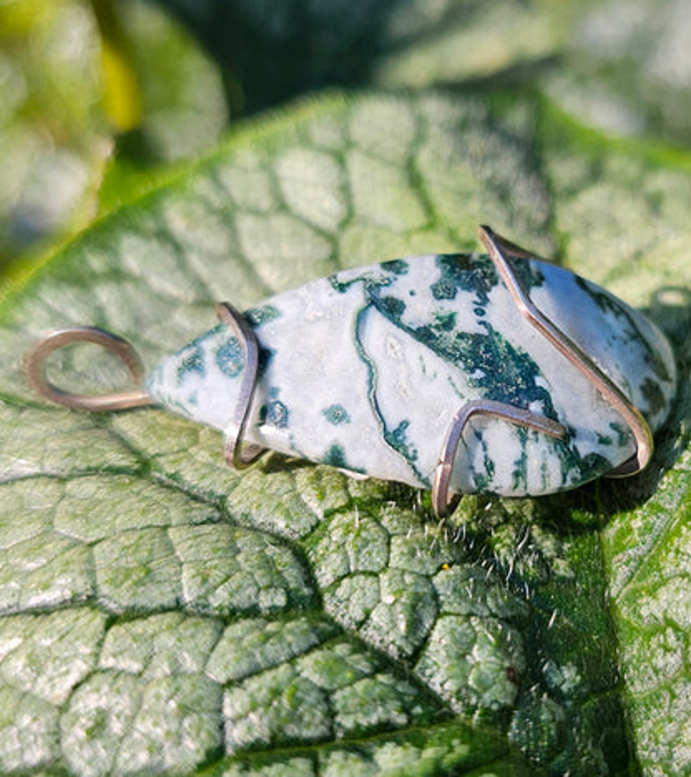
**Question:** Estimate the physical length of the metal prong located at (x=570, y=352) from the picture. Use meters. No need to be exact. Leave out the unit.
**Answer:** 0.02

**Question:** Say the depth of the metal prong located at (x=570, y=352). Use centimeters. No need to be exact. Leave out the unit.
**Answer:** 10

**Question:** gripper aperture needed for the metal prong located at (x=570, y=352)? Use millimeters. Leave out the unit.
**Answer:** 1

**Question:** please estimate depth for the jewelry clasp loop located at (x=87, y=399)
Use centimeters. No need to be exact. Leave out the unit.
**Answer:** 12

